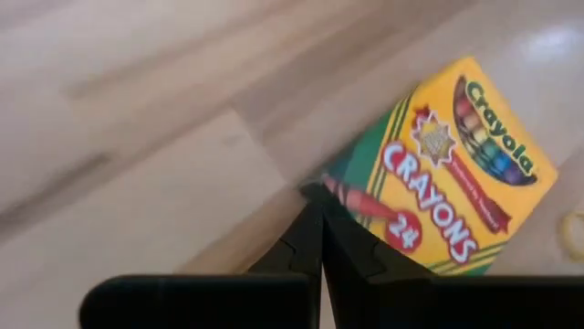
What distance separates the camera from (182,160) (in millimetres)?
118

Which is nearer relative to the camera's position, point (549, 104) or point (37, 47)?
point (37, 47)

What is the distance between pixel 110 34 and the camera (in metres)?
0.118

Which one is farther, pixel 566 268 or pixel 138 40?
pixel 566 268

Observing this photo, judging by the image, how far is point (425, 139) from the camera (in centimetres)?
11.8

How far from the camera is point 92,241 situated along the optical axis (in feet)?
0.344

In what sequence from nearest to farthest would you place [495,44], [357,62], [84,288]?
[84,288], [357,62], [495,44]

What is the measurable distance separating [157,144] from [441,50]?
0.505ft

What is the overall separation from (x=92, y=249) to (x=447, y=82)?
15.5 centimetres

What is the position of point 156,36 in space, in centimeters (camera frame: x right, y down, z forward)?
(-5.8, -5.5, 12.3)

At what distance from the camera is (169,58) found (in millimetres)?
123

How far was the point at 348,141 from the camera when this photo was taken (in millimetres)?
138

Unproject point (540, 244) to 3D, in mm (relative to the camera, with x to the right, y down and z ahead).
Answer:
(134, 42, 159)

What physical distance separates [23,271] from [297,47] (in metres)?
0.137

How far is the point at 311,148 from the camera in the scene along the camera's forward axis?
13.3 centimetres

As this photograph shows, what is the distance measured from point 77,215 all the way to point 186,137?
0.155 ft

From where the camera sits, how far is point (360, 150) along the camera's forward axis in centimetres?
11.2

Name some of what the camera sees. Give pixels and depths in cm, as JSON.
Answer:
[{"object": "yellow crayon box", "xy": [438, 183], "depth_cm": 11.5}]
